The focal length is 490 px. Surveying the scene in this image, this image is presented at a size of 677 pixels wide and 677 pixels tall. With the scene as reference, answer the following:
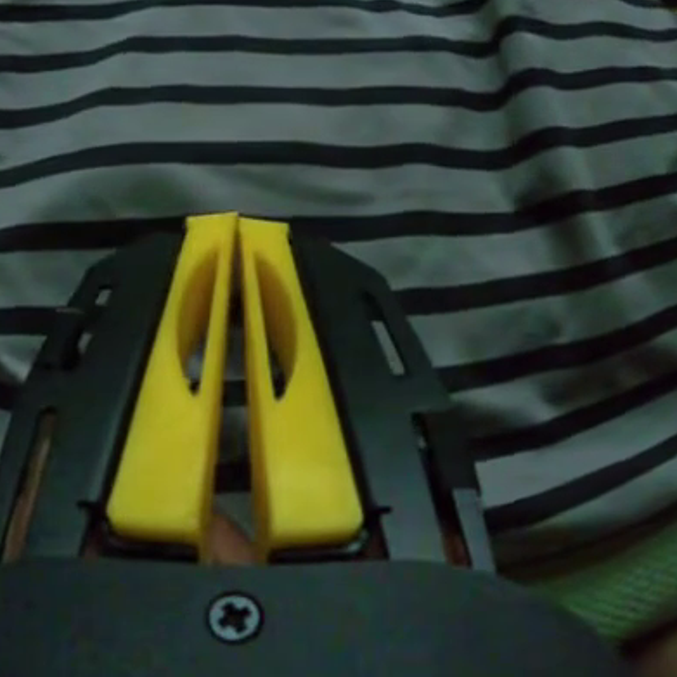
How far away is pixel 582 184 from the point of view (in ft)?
0.735

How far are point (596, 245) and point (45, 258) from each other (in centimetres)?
25.2

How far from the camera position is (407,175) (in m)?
0.217

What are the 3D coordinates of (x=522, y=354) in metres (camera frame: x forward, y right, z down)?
(0.221, 0.085, 0.009)

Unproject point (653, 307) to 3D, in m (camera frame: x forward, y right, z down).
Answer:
(0.225, 0.162, -0.009)

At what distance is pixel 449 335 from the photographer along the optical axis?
0.214 metres

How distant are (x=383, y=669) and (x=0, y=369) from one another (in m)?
0.183

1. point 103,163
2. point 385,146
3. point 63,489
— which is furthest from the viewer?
point 385,146

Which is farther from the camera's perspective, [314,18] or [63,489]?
[314,18]

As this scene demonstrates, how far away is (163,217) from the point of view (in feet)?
0.589

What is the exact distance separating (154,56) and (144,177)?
0.233ft

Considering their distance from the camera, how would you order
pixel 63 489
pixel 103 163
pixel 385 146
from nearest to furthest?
pixel 63 489, pixel 103 163, pixel 385 146

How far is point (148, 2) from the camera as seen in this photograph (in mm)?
199

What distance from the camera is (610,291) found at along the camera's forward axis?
224 millimetres

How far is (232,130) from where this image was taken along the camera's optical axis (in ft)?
0.632

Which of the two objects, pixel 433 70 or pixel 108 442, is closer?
pixel 108 442

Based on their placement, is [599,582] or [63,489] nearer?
[63,489]

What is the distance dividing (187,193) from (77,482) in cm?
14.4

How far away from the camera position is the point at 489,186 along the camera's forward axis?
232 mm

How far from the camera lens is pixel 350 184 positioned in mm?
209

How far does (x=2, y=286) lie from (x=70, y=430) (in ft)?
0.454

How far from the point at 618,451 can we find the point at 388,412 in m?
0.196

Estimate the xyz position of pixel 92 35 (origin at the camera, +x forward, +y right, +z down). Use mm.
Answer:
(192, -121, -152)
